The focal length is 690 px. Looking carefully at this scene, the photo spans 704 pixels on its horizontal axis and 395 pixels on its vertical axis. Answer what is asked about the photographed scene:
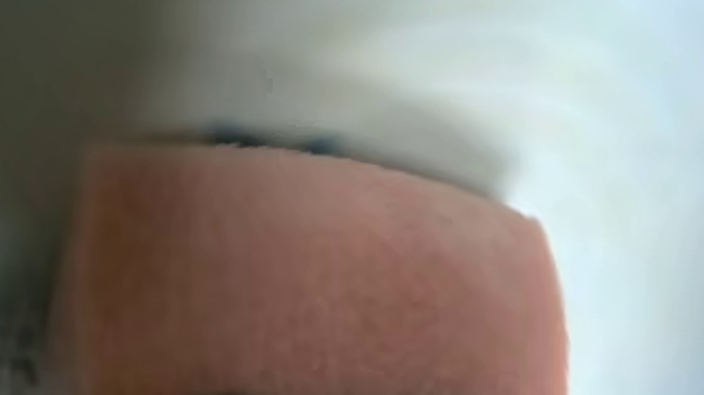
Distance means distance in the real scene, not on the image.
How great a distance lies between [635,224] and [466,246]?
28mm

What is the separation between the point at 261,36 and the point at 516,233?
0.044 m

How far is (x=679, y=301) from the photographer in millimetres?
110

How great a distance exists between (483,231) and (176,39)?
0.045 metres

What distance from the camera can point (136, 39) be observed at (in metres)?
0.066

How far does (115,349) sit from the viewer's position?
0.072 meters

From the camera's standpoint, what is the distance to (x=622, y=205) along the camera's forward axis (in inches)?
3.87

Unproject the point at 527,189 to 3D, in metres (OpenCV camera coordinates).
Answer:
(0.022, -0.001, 0.093)

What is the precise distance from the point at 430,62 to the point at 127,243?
3.9cm

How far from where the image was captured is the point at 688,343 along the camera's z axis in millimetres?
116

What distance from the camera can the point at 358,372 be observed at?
78 millimetres

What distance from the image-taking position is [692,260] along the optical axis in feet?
0.353

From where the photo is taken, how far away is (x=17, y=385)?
0.079m

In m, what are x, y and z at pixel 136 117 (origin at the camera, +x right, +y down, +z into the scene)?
(-0.023, -0.008, 0.069)

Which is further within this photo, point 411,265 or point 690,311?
point 690,311

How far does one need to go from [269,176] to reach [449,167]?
0.078 ft

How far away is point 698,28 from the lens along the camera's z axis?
0.089 meters

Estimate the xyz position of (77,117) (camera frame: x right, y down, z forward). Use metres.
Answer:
(-0.028, -0.008, 0.068)

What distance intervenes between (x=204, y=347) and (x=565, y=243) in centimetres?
5.2

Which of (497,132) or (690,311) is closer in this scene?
(497,132)
